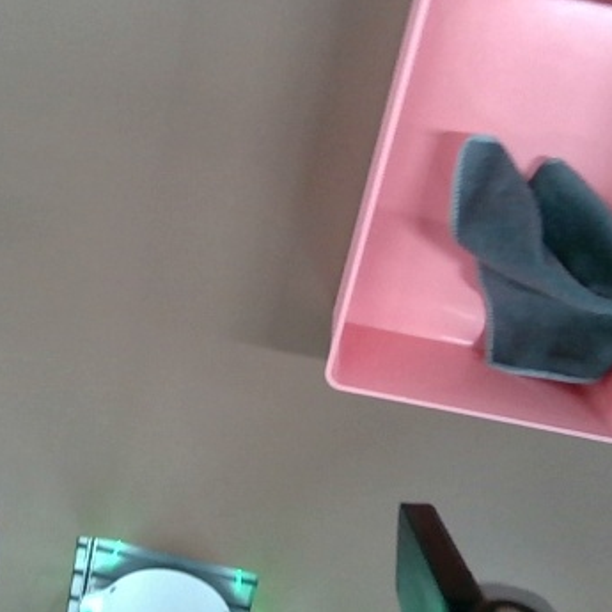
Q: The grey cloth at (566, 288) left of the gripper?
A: No
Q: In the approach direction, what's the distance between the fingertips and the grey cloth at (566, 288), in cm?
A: Looks like 35.2cm.
